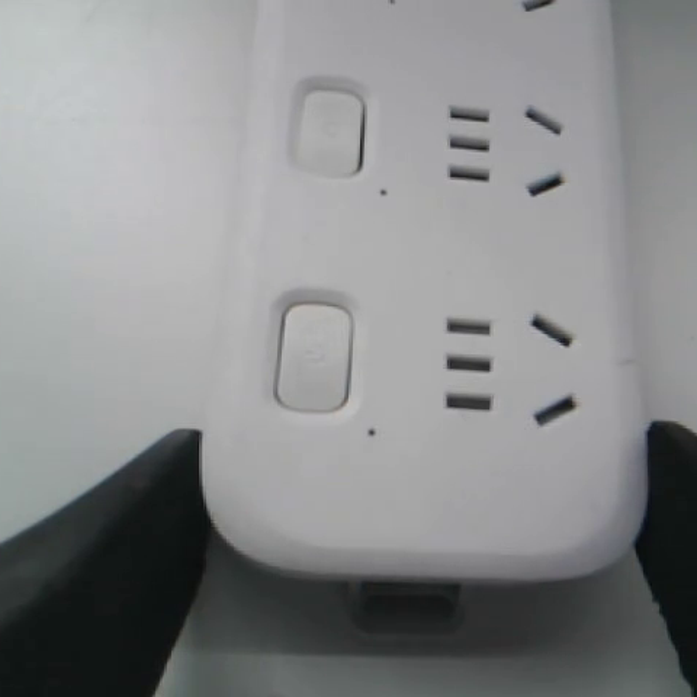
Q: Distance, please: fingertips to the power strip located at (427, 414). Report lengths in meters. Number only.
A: 0.018
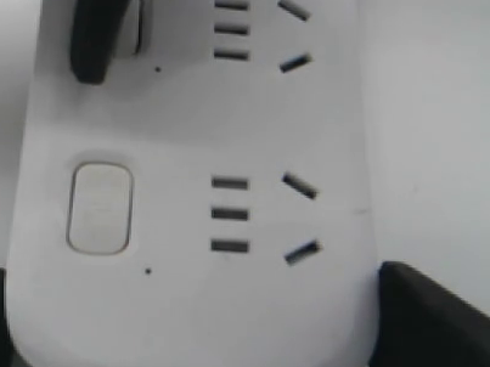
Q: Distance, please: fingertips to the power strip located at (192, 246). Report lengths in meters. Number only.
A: 0.019
